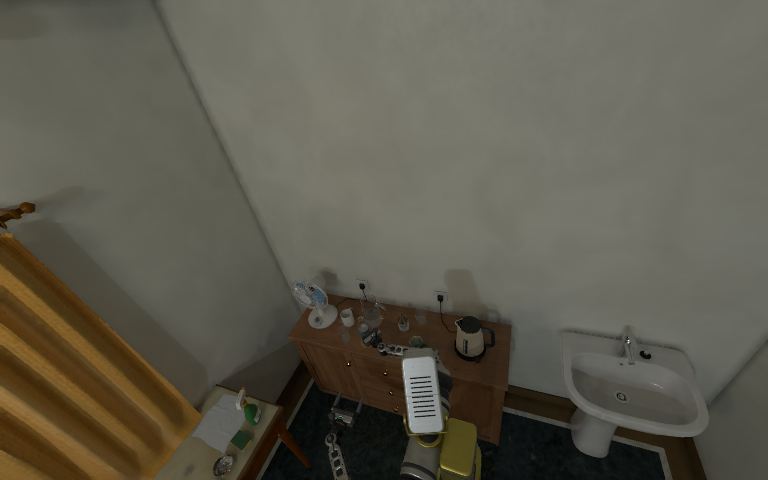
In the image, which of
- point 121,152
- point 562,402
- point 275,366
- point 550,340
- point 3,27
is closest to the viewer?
point 3,27

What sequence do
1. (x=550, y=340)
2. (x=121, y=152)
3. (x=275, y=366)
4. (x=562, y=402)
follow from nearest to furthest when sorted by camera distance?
1. (x=121, y=152)
2. (x=550, y=340)
3. (x=562, y=402)
4. (x=275, y=366)

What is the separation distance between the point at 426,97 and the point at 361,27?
1.200ft

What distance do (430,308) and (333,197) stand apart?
0.977 meters

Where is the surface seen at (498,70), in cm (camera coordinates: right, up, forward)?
(42.3, 62.7, 117.0)

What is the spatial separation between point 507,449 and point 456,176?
73.42 inches

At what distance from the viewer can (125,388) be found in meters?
1.425

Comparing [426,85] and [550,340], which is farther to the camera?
[550,340]

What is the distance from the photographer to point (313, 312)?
88.79 inches

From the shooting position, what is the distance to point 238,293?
208.5 centimetres

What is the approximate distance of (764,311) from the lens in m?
1.370

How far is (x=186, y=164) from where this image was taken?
1684 millimetres

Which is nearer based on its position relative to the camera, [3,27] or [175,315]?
[3,27]

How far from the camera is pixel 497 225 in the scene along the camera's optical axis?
1.567 m

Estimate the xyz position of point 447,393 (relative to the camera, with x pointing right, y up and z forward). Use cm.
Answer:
(25.8, -62.4, 128.5)

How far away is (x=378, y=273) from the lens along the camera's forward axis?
6.872ft

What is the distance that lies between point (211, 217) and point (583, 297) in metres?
2.104

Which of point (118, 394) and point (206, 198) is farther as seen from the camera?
point (206, 198)

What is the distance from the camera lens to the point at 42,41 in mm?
1146

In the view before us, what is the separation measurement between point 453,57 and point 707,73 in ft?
2.598

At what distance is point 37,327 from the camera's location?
3.830 feet

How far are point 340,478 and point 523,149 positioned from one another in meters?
1.540

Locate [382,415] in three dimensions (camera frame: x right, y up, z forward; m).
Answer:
(-0.011, -1.337, 2.411)
